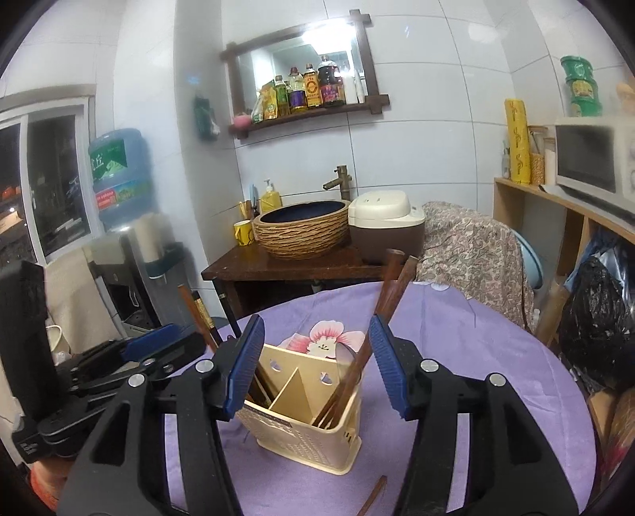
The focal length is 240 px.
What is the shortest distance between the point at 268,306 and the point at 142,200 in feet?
2.425

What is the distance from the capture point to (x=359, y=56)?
0.821 m

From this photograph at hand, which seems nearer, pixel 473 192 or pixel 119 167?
pixel 119 167

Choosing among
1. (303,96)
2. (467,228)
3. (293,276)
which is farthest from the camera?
(303,96)

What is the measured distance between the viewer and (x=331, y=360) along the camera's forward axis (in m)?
0.207

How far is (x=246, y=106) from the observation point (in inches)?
40.98

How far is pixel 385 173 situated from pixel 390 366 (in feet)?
3.522

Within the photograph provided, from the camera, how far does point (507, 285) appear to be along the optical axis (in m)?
0.620

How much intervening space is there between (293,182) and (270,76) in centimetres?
57.6

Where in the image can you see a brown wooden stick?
[375,495]

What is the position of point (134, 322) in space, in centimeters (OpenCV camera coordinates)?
(-83.1, 29.8, 84.7)

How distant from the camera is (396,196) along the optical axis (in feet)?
2.287

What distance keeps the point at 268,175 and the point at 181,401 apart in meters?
1.203

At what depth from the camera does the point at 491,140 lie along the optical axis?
0.836 m

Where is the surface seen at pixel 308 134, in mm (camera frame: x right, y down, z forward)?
(-42, -569, 1038)

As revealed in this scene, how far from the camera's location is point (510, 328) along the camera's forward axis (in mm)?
340

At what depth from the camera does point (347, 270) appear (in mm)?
739
